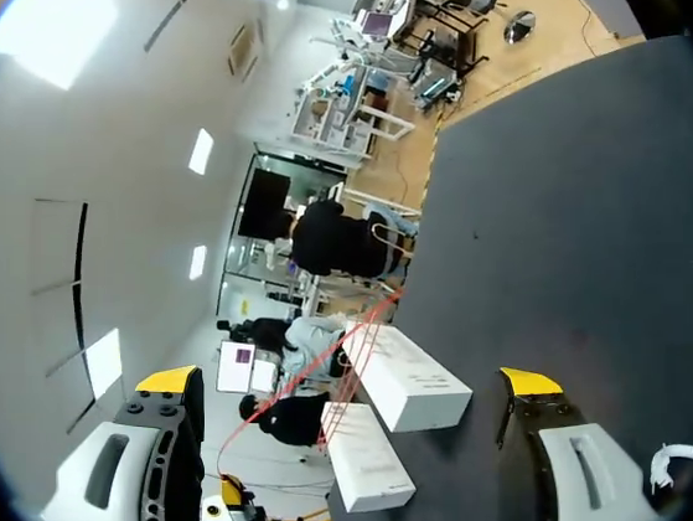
For this image, determine the depth of the point at 358,57. Give it in metres. -> 2.03 m.
What's the camera's distance to the point at 223,220? Give it in metres. -> 5.15 m or so.
what is distance between the point at 547,201 and the point at 223,220
Give it in metres. -> ~5.74 m
The point at 170,145 closer than 4 m to the lens? -> Yes.
